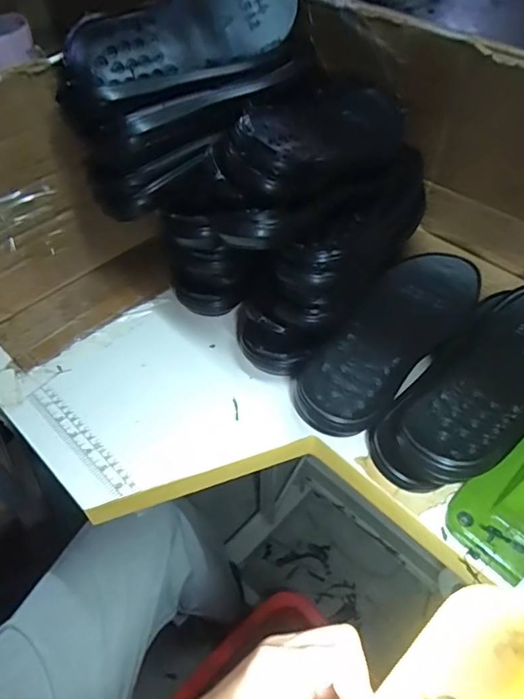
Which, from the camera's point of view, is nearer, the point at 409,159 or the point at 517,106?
the point at 517,106

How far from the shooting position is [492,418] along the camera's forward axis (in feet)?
1.476

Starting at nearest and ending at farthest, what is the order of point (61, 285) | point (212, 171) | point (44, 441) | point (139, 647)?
1. point (212, 171)
2. point (44, 441)
3. point (139, 647)
4. point (61, 285)

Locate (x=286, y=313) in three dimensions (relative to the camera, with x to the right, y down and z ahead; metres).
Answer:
(0.025, -0.038, 0.537)

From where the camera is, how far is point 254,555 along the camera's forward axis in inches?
46.75

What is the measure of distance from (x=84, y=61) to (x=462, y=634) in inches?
23.04

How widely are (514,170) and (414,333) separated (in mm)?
234

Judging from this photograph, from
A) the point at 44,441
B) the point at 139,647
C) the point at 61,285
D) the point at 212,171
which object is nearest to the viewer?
the point at 212,171

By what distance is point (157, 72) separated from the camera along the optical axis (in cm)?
55.9

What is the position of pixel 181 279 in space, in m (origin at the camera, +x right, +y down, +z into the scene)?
(-0.094, -0.082, 0.609)

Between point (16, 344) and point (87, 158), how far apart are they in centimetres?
23.6

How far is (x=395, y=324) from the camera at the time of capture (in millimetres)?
553

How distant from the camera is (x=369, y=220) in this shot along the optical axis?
22.23 inches

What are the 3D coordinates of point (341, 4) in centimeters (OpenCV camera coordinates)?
(9.2, -40.0, 59.6)

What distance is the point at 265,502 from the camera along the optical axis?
3.796 feet

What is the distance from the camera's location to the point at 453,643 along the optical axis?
0.151 meters

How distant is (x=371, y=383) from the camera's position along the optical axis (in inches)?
20.14

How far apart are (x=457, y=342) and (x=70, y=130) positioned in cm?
49.0

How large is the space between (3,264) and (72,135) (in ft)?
0.561

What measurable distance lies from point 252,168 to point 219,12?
262mm

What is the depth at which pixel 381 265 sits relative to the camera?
0.596 metres

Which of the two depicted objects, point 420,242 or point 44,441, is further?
point 420,242

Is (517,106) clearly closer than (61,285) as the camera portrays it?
Yes
